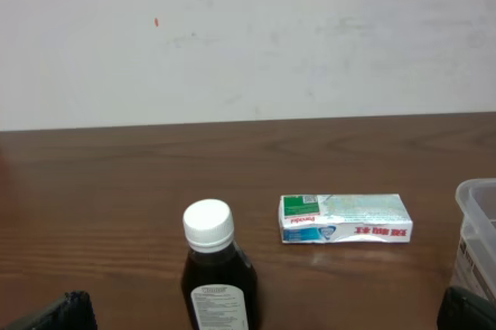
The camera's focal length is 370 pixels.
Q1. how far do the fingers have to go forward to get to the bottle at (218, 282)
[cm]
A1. 10.9

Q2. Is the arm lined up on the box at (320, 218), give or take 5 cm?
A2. no

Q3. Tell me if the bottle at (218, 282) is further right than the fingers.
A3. no

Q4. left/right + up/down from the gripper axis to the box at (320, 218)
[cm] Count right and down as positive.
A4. (5.8, 10.9)

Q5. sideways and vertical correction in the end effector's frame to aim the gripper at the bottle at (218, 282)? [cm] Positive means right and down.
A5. (-2.5, 9.0)

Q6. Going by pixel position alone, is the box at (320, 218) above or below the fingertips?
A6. above

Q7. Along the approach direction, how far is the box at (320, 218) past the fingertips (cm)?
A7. 21.4

